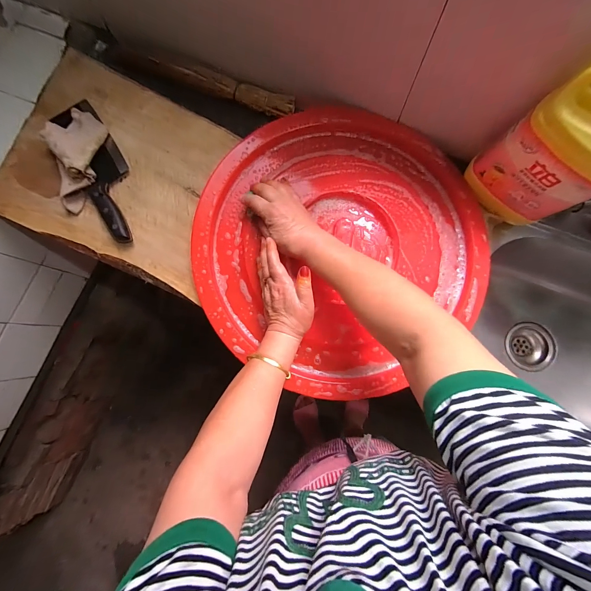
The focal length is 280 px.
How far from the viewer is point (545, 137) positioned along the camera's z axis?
363 millimetres

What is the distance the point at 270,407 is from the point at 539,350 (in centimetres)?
70.0

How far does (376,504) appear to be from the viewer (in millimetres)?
244

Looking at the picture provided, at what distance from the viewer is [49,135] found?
0.492m

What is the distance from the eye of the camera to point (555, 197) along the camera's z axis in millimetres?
414

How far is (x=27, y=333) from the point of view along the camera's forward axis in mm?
720

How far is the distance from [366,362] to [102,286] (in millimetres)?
930

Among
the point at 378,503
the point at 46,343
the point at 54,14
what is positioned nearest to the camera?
the point at 378,503

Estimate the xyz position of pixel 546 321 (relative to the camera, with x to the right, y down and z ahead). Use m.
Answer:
(0.629, 0.064, 0.710)

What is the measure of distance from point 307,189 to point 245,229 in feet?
0.420

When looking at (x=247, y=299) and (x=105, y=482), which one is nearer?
(x=247, y=299)

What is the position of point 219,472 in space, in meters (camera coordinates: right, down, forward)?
(-0.074, 0.173, 0.278)

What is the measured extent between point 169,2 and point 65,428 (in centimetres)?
137.7

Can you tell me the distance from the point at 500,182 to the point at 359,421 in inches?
43.09

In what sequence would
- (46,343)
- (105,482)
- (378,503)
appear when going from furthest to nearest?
(105,482), (46,343), (378,503)

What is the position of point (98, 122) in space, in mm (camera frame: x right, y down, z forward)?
(-364, -320, 524)

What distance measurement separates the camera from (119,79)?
1.775 feet

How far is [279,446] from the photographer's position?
113.9 centimetres

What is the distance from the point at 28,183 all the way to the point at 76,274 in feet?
1.057

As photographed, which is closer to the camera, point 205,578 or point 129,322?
point 205,578

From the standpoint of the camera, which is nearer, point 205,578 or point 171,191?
point 205,578

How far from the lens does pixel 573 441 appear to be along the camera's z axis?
17.7cm

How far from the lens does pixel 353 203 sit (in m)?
0.496
